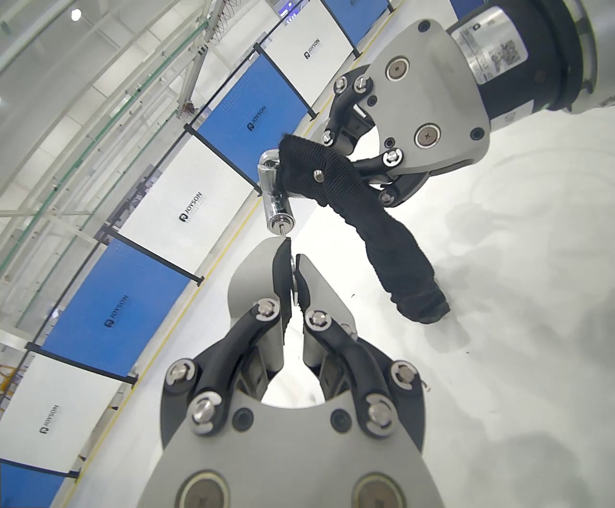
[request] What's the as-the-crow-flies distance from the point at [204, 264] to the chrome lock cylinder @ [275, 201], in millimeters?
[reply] About 3142 mm
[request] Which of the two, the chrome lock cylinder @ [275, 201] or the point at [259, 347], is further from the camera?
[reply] The chrome lock cylinder @ [275, 201]
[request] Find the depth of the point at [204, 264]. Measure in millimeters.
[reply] About 3059 mm
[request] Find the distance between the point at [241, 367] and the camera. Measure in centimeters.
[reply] About 7.4 cm
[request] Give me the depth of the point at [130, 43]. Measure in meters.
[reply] About 3.930 m
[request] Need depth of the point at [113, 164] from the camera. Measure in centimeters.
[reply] About 468.1 cm
